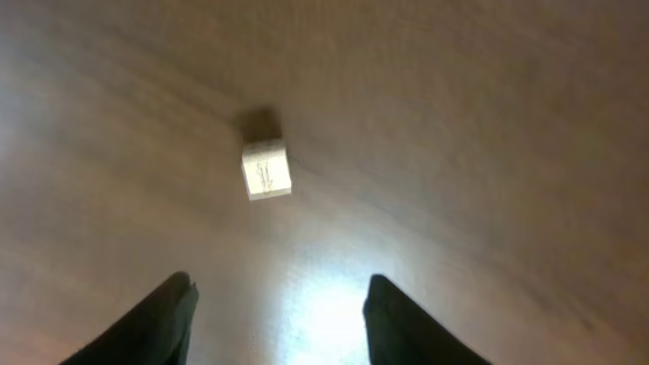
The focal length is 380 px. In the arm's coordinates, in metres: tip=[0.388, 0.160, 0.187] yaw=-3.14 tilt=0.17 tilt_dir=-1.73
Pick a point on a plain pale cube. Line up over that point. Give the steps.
Plain pale cube: pixel (263, 156)
Where the gripper would land: (271, 132)
Error right in the image ≈ -0.005 m
Error up in the image ≈ -0.009 m
Image right, in the arm's axes = (cos(yaw), sin(yaw)) = (cos(-3.14), sin(-3.14)) = (-1.000, -0.002)
Image up, in the arm's axes = (-sin(yaw), cos(yaw)) = (0.002, -1.000)
Move = error right × image right + error up × image up = -0.005 × (-1.000, -0.002) + (-0.009) × (0.002, -1.000) = (0.005, 0.009) m
Goal = tip + move = (0.388, 0.160) + (0.005, 0.009) = (0.393, 0.169) m
Distance to move = √(0.005² + 0.009²) = 0.010 m
Lined up before moving (within 0.02 m)? 0.010 < 0.02, so yes
